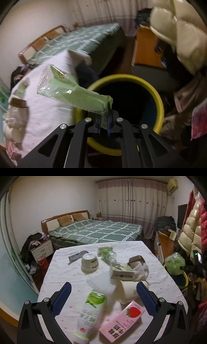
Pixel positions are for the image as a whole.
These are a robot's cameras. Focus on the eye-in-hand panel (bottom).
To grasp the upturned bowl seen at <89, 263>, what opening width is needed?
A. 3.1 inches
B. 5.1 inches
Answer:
A
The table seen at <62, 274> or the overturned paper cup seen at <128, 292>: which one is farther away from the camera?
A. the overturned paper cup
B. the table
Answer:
B
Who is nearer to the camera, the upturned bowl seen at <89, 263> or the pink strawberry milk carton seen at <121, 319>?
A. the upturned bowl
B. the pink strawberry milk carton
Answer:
B
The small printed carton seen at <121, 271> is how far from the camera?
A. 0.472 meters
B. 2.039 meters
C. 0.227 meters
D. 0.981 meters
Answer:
C
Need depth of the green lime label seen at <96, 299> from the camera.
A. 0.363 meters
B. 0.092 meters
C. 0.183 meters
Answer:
C
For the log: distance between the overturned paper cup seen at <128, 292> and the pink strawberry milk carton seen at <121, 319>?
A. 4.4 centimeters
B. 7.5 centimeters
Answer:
B
